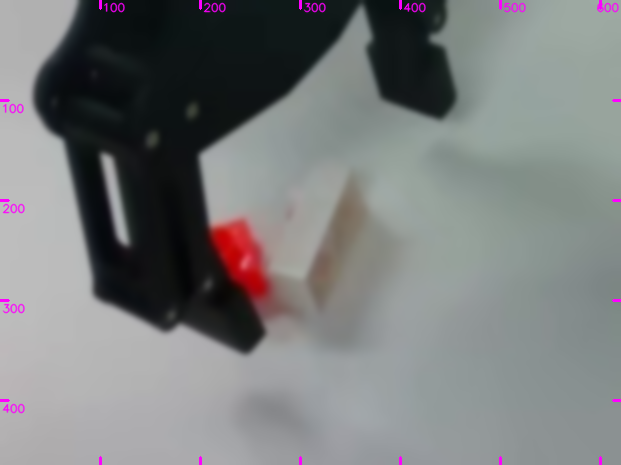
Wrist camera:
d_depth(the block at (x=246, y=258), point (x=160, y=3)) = 10 cm
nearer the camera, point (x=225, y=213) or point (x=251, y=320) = Point (x=251, y=320)
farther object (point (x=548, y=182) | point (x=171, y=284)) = Point (x=548, y=182)
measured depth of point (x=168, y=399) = 33 cm
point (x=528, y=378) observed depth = 31 cm
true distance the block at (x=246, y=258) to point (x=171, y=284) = 7 cm
